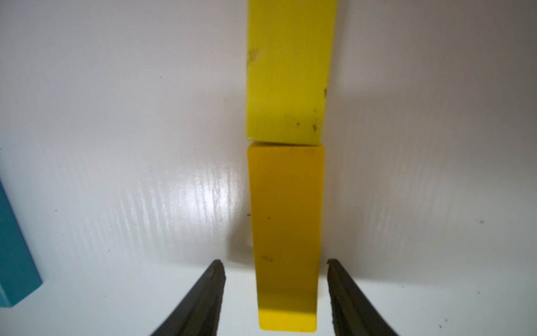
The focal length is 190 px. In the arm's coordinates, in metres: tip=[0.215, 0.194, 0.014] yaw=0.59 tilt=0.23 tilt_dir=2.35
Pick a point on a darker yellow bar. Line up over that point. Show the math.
Darker yellow bar: at (286, 220)
Spot straight below the gripper: (273, 271)
Error right in the picture ~ 0.005 m
Error up in the picture ~ 0.030 m
Picture right, in the arm's axes = (cos(yaw), sin(yaw)) = (cos(0.59), sin(0.59)) = (0.831, 0.556)
Picture up, in the arm's axes = (-sin(yaw), cos(yaw)) = (-0.556, 0.831)
Move = error right * picture right + error up * picture up = 0.005 * (0.831, 0.556) + 0.030 * (-0.556, 0.831) = (-0.013, 0.028) m
New position = tip + move = (0.215, 0.194) + (-0.013, 0.028) = (0.202, 0.222) m
Length of the move = sqrt((-0.013)**2 + 0.028**2) = 0.031 m
Lined up before the move (within 0.02 m)? 0.031 >= 0.02, so no
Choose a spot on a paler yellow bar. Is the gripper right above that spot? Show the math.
Paler yellow bar: at (289, 72)
Spot straight below the gripper: (273, 271)
Error right in the picture ~ 0.005 m
Error up in the picture ~ 0.085 m
Picture right, in the arm's axes = (cos(yaw), sin(yaw)) = (cos(0.59), sin(0.59)) = (0.831, 0.556)
Picture up, in the arm's axes = (-sin(yaw), cos(yaw)) = (-0.556, 0.831)
Move = error right * picture right + error up * picture up = 0.005 * (0.831, 0.556) + 0.085 * (-0.556, 0.831) = (-0.043, 0.073) m
New position = tip + move = (0.215, 0.194) + (-0.043, 0.073) = (0.172, 0.267) m
Length of the move = sqrt((-0.043)**2 + 0.073**2) = 0.085 m
Lined up (within 0.02 m)? 0.085 >= 0.02, so no
